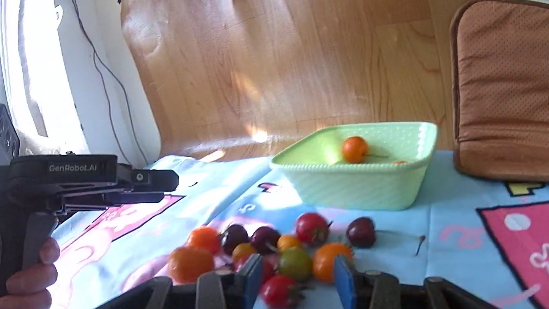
Seen from the wrist camera, is moving the orange tomato at (325, 256) toward the brown padded cushion at (519, 98) a move to the right or to the left?
Options: right | left
Answer: right
Someone wants to drag the red tomato at (310, 225) to the brown padded cushion at (519, 98). Do they drag it right or left in the picture?
Options: right | left
Answer: right
Estimate the width of the red tomato at (310, 225): is it below 1 centimeter?
Options: No | Yes
Answer: No
The brown padded cushion at (519, 98) won't move. To reach it, does the orange tomato at (325, 256) go up or down in the image?
Options: up | down
Answer: up
If someone slid the red tomato at (310, 225) over to the brown padded cushion at (519, 98), would it travel up or down in the frame?
Options: down | up
Answer: up
To get the orange tomato at (325, 256) over to the brown padded cushion at (519, 98), would it have to move closer to the camera or farther from the camera?
Options: closer | farther
Answer: farther
